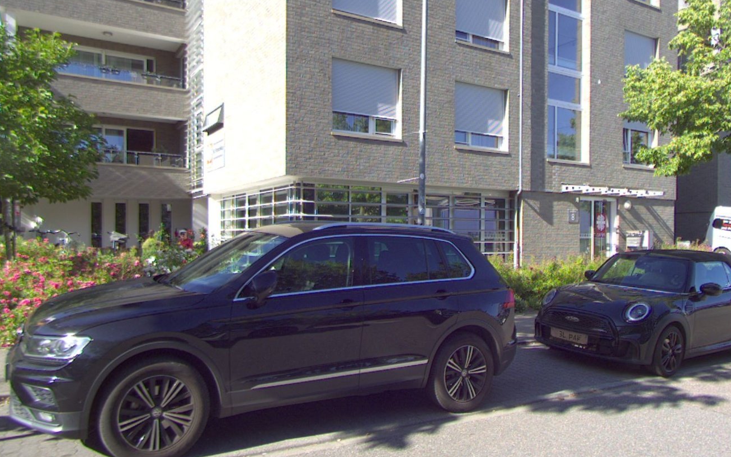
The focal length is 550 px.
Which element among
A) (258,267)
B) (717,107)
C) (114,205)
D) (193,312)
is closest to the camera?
(193,312)

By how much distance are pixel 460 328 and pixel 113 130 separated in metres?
23.0

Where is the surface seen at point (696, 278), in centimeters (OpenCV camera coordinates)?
(472, 69, 785)

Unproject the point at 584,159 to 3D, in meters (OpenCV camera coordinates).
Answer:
(7.33, -2.21, 18.50)

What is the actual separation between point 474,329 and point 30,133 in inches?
360

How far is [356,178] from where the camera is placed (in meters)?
14.5

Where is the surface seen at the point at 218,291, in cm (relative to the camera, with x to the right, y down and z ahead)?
(-105, 43, 395)

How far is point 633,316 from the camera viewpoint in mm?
6546

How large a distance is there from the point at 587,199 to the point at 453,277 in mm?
15384

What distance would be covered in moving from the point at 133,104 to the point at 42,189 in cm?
1135

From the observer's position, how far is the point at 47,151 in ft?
32.1

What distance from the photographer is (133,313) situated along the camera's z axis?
11.7ft

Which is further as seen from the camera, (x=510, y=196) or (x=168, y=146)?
(x=168, y=146)

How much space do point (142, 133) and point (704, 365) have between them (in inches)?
975

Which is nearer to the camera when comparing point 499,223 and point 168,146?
point 499,223

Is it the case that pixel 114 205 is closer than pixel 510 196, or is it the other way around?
pixel 510 196

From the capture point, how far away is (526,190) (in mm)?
17146

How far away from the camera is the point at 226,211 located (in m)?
19.2

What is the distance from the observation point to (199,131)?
19545mm

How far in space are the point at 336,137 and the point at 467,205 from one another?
17.5 ft

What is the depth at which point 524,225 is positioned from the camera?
56.2 ft

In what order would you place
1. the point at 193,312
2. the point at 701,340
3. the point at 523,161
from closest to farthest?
1. the point at 193,312
2. the point at 701,340
3. the point at 523,161

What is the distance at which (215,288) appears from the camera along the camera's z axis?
3.99 metres
